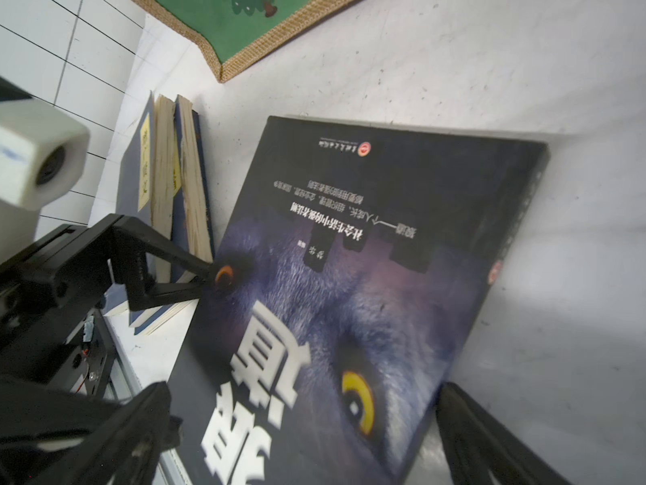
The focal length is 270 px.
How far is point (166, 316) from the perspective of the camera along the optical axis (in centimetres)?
23.7

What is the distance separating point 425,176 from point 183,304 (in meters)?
0.211

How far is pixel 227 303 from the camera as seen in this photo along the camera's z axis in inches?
6.43

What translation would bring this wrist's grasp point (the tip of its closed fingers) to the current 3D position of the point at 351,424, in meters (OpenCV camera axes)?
(0.018, 0.015, 0.011)

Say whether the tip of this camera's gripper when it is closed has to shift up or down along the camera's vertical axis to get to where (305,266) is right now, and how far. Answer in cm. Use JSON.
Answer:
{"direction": "up", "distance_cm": 3.9}

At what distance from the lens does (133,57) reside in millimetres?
555

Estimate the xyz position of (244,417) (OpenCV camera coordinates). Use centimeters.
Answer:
(-4.1, 8.4, 13.8)

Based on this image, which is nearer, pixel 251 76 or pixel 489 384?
pixel 489 384

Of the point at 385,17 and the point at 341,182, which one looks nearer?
the point at 341,182

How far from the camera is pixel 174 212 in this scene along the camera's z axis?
22.9 centimetres

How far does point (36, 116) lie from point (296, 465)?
163mm

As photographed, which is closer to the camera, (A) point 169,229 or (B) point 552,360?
(B) point 552,360

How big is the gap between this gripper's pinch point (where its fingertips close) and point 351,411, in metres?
0.024

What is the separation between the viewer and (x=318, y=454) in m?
0.111

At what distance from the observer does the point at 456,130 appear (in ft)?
0.392

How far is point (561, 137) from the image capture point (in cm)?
9.9

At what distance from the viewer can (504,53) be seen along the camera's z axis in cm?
11.4

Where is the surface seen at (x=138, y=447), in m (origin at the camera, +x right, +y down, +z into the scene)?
(-0.054, 0.056, 0.075)

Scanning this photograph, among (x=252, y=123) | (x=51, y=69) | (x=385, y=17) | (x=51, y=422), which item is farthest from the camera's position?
(x=51, y=69)

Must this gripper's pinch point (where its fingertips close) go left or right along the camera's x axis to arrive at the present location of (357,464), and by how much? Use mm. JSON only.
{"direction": "right", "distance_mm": 20}

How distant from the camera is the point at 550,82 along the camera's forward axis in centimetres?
10.3

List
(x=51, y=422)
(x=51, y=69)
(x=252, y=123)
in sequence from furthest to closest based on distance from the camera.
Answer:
(x=51, y=69), (x=252, y=123), (x=51, y=422)

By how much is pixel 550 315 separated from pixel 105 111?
0.753 m

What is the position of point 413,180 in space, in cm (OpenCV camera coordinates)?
(3.5, -2.3, 11.1)

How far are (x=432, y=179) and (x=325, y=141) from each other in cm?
6.0

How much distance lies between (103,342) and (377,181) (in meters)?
0.380

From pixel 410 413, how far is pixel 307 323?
0.170 ft
